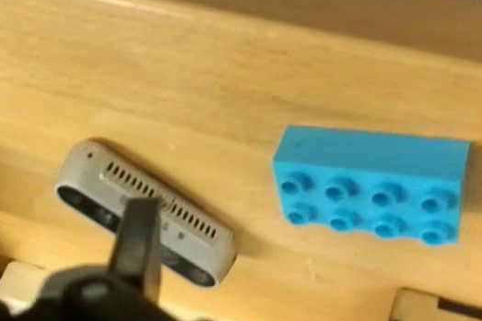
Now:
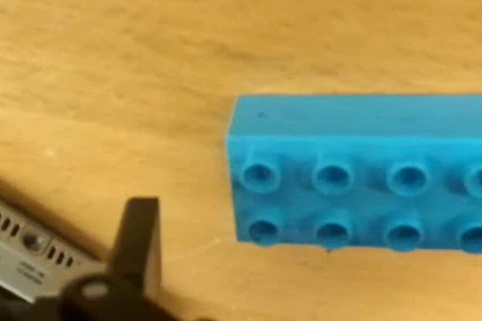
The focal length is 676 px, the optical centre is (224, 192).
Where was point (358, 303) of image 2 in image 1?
[382, 256]
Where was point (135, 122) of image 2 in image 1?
[224, 134]
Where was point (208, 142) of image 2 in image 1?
[269, 149]
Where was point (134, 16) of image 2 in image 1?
[219, 76]
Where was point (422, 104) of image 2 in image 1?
[404, 144]
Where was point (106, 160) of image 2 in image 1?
[208, 153]
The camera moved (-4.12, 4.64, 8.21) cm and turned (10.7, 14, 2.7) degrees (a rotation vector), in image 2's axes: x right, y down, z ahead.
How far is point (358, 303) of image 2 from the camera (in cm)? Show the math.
Match in image 1: (382, 256)
Lens distortion: small
Without the rotation = (382, 256) rotated by (-10.7, -14, -2.7) degrees = (222, 380)
Parallax in x = 222 - 358 = -136 px
Pixels from centre = 222 - 224 = -2 px
Depth = (focal length * move right - pixels from centre * move ahead) / parallax = (676 * (-4.12) - (-2) * 8.21) / (-136) = (-2785.12 - (-16.42)) / (-136) = -2768.7 / (-136) = 20.4 cm
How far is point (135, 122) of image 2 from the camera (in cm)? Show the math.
Match in image 1: (224, 134)
Lens distortion: small
Without the rotation = (224, 134) rotated by (-10.7, -14, -2.7) degrees = (55, 265)
Parallax in y = 265 - 122 = 143 px
Pixels from centre = 265 - 192 = 73 px
Depth = (focal length * move down - pixels from centre * move ahead) / parallax = (676 * 4.64 - 73 * 8.21) / 143 = (3136.64 - 599.33) / 143 = 2537.31 / 143 = 17.7 cm
